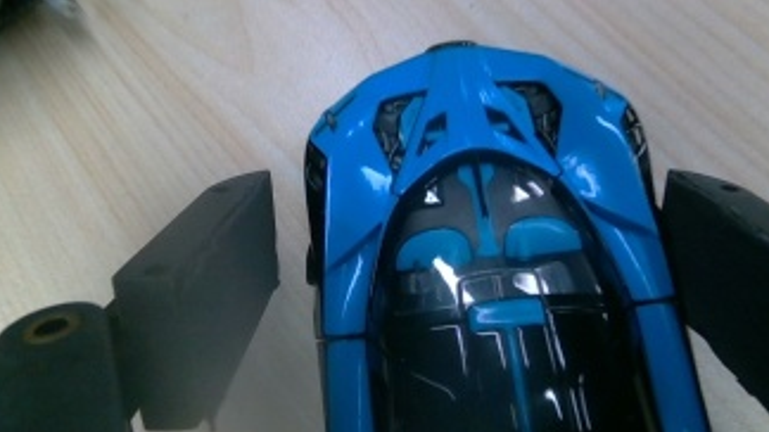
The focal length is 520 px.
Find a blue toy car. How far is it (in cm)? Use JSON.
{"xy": [501, 328], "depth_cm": 7.3}
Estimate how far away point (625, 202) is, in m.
0.09
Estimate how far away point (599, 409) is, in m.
0.07
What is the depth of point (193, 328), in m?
0.07
